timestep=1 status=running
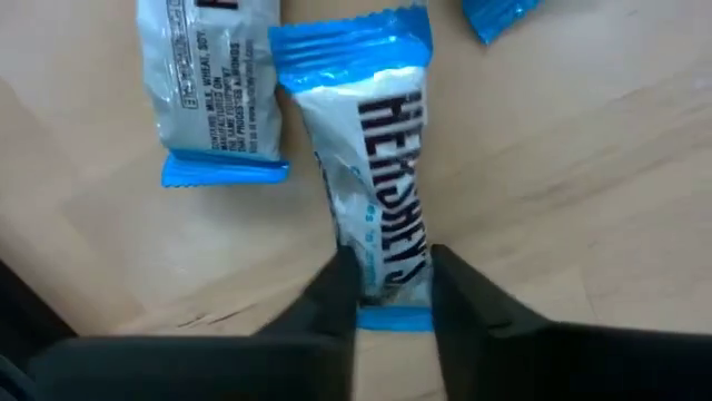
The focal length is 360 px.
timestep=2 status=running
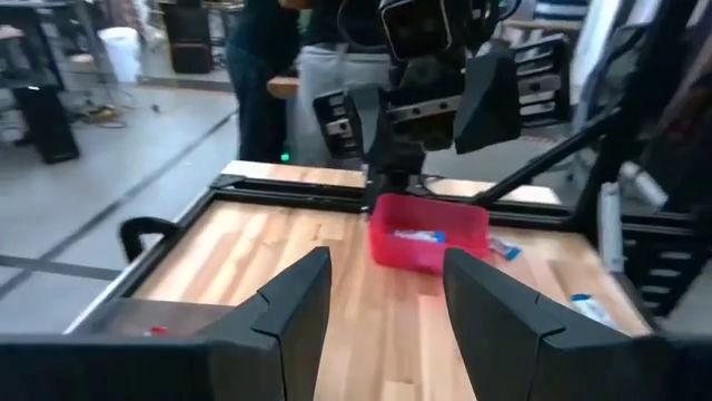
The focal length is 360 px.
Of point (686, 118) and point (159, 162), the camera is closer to point (686, 118).
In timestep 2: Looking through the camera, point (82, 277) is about 170.6 centimetres away.
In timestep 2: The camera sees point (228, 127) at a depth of 352.4 centimetres.
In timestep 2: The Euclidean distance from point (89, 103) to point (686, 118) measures 511.4 centimetres.
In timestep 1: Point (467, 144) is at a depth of 9.6 centimetres.
